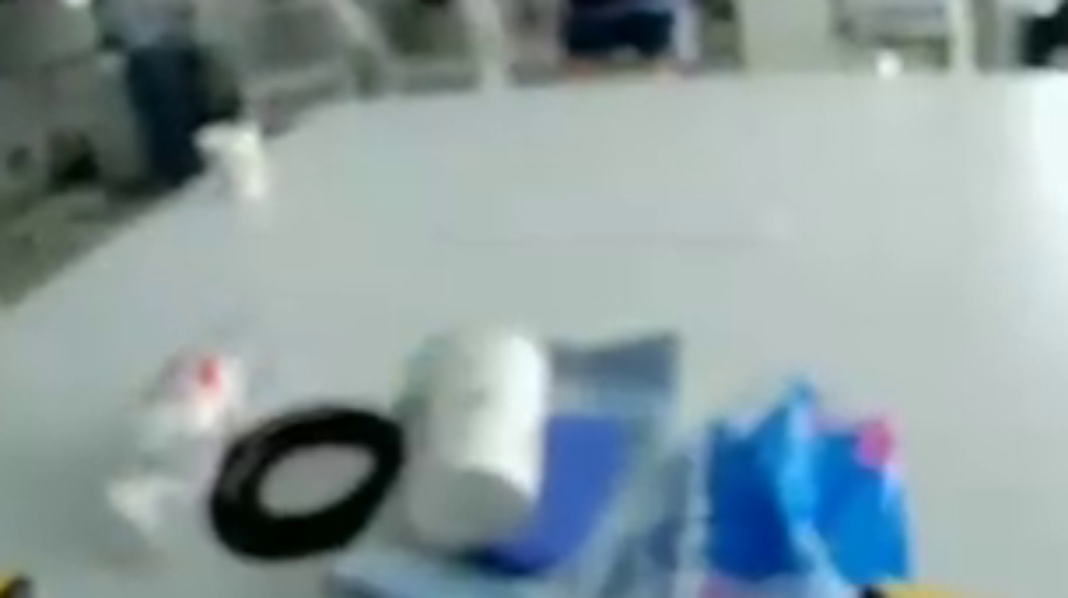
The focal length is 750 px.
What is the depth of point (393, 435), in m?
0.393
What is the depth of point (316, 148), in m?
1.060
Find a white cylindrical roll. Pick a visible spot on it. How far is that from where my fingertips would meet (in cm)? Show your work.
Where the fingertips would meet: pixel (489, 565), depth ≈ 12.8 cm
White cylindrical roll: pixel (477, 379), depth ≈ 31.8 cm
Ahead = object depth − fingertip depth = 31.8 − 12.8 = 19.0 cm
Right of the fingertips ≈ 1.0 cm
Down from the fingertips ≈ -0.5 cm
Straight-line distance = √(ahead² + right² + down²) = √(19.0² + 1.0² + (-0.5)²) = 19.0 cm
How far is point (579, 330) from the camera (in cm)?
48.2
